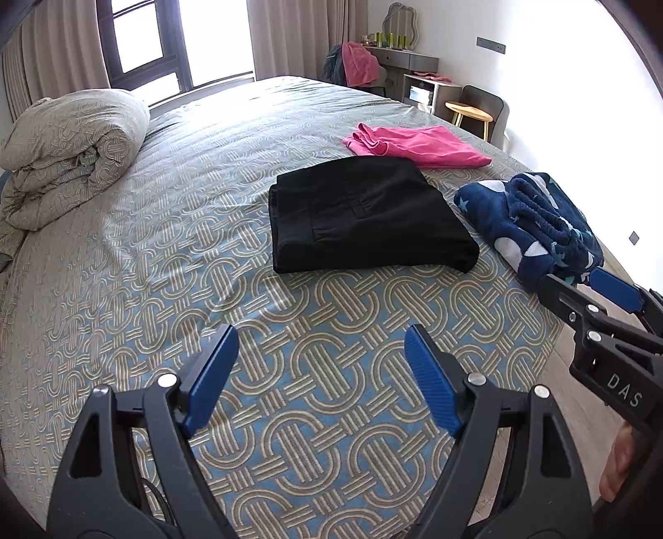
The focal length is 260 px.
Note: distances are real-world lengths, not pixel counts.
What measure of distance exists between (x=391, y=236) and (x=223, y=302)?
0.711ft

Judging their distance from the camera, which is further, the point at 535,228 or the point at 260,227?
the point at 260,227

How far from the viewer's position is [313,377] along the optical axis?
0.229m

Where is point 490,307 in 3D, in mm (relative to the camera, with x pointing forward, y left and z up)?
(265, -211, -56)

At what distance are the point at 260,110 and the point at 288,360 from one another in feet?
2.749

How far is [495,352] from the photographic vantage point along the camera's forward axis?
23.0 centimetres

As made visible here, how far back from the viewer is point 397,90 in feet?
5.230

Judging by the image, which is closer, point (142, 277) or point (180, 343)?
point (180, 343)

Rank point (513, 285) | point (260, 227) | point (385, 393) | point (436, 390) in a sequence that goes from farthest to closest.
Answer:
point (260, 227) → point (513, 285) → point (385, 393) → point (436, 390)

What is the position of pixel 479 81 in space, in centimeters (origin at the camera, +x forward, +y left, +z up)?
(123.6, -114.8, 131.2)

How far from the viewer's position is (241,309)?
0.281 m

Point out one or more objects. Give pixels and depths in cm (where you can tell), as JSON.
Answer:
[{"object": "rolled duvet", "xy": [71, 153]}, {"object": "patterned bedspread", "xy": [290, 394], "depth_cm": 21.8}]

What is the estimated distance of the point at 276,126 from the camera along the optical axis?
643 mm

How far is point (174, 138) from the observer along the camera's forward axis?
2.263 ft

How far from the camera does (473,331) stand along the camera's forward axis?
0.811 feet

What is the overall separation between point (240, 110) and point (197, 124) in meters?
0.165

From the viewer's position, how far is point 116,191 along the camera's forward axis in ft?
1.681

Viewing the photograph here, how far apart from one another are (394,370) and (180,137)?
2.908 ft
